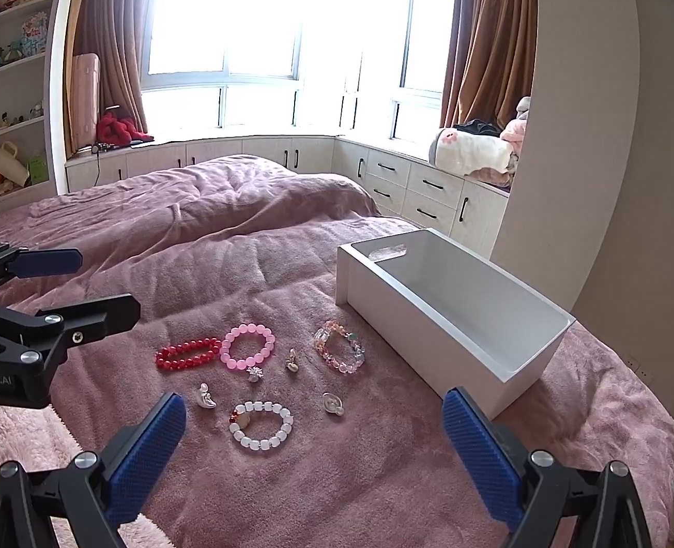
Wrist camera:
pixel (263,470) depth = 0.25 meters
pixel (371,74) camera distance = 2.52 meters
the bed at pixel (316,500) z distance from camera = 0.22 meters
